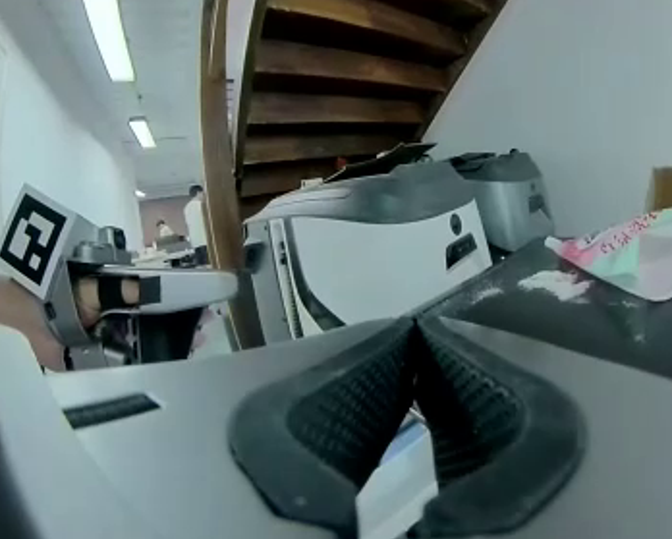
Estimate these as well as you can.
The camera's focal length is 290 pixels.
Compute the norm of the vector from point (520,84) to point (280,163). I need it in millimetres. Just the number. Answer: 1434
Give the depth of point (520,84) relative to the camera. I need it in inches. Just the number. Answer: 41.0
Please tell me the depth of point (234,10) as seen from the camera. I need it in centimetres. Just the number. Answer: 106.4
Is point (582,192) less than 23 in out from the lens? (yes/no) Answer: No.
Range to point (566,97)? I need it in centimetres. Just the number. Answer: 88.1
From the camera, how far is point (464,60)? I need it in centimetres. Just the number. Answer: 125.4
